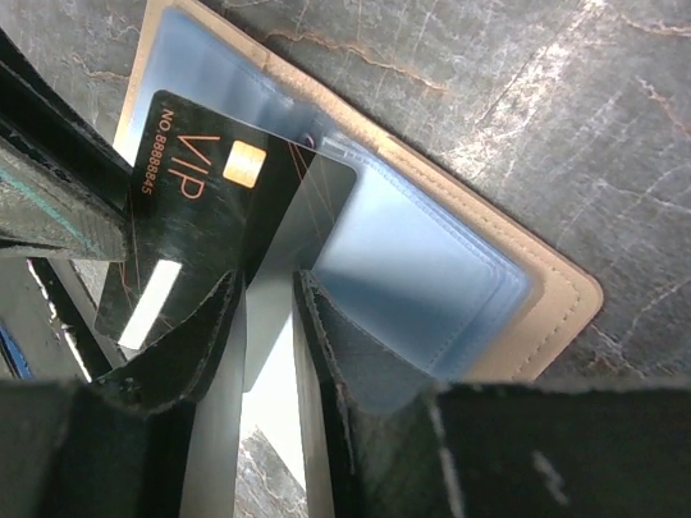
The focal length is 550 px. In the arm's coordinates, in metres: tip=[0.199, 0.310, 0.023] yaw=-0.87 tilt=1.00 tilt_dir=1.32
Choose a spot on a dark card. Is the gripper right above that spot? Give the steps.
Dark card: pixel (237, 193)
Where the gripper would land: (279, 279)
Offset right in the picture ~ -0.005 m
Offset up in the picture ~ 0.024 m
Picture right, in the arm's axes = (cos(yaw), sin(yaw)) = (cos(-0.87), sin(-0.87)) = (0.645, -0.764)
Picture up, in the arm's axes = (-sin(yaw), cos(yaw)) = (0.764, 0.645)
Move = offset right * picture right + offset up * picture up = -0.005 * (0.645, -0.764) + 0.024 * (0.764, 0.645) = (0.015, 0.019) m
Target = tip + move = (0.199, 0.310) + (0.015, 0.019) = (0.214, 0.329) m
Length of the move = sqrt(0.015**2 + 0.019**2) = 0.024 m
Lined up (within 0.02 m)? 0.024 >= 0.02, so no
